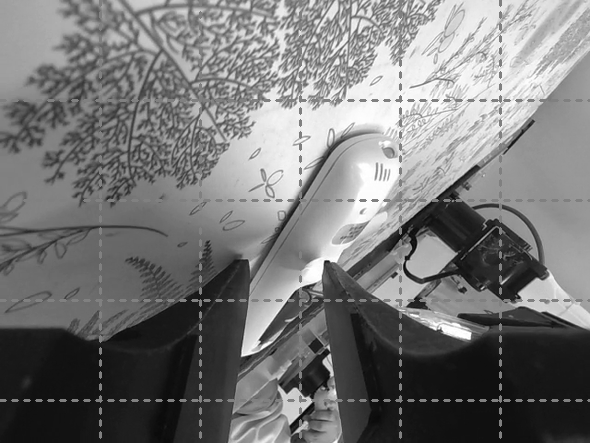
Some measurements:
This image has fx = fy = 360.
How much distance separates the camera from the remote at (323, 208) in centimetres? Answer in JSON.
{"value_cm": 13.9}
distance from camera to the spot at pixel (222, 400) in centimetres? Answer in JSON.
{"value_cm": 9.5}
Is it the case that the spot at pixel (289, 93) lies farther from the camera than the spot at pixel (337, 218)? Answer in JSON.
{"value": false}
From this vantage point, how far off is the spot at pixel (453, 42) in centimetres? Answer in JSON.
{"value_cm": 14.0}
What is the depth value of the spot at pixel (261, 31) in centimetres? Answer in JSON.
{"value_cm": 7.0}
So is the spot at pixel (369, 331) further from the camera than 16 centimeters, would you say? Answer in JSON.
{"value": false}
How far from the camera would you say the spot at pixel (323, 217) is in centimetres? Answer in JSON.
{"value_cm": 14.0}
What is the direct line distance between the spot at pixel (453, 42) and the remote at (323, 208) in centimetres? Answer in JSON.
{"value_cm": 8.2}
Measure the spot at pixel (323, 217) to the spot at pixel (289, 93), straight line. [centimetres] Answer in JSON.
{"value_cm": 6.0}
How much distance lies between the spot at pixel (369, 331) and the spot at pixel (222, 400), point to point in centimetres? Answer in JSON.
{"value_cm": 4.5}
